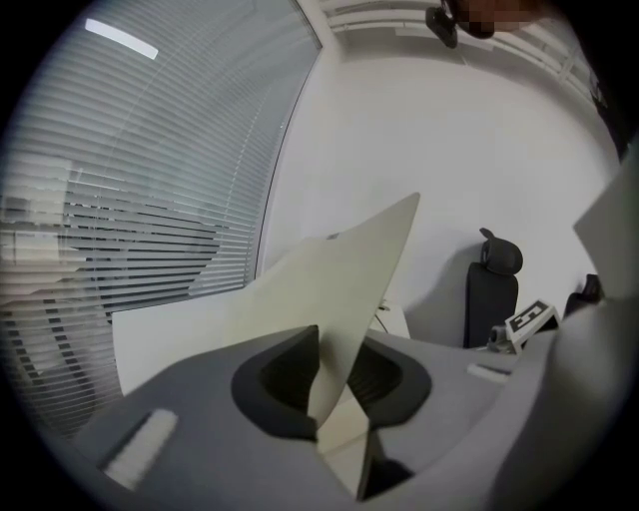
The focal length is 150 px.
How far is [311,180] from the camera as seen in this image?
2.682ft

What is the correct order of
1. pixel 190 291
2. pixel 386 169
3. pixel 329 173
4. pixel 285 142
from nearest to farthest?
pixel 190 291, pixel 285 142, pixel 386 169, pixel 329 173

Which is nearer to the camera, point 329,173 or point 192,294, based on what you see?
point 192,294

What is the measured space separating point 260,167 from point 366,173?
1.699 ft

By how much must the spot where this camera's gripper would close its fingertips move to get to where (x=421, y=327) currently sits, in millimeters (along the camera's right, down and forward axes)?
(486, 311, 508)

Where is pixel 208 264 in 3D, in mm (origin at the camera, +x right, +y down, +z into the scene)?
(-380, 36, 433)

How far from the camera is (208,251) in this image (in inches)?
16.77

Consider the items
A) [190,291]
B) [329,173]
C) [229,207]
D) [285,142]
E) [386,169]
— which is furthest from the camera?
[329,173]

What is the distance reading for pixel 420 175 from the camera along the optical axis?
60.9 cm

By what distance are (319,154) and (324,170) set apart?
12.0cm

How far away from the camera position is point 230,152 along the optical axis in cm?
40.6

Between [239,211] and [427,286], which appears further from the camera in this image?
[427,286]

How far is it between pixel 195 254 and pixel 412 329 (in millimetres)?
959

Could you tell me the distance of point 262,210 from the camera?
0.587 m

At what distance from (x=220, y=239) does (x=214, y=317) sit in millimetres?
267

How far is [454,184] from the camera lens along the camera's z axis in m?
0.547

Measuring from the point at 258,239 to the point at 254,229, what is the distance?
0.147 feet

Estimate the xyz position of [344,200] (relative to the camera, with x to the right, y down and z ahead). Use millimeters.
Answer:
(121, -283, 753)

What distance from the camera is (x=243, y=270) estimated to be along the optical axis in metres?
0.574

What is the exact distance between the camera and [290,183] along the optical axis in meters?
0.662

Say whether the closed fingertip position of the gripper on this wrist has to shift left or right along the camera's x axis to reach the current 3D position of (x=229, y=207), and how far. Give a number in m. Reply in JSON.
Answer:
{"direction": "left", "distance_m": 0.332}

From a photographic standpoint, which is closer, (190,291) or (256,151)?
(190,291)

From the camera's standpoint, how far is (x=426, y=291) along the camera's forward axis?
2.008ft

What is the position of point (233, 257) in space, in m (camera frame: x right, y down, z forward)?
(-0.336, 0.014, 0.521)

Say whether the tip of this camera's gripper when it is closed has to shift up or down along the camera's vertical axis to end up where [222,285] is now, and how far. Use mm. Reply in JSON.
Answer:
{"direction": "down", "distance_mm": 64}

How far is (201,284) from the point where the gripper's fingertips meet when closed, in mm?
510

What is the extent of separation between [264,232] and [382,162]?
0.679m
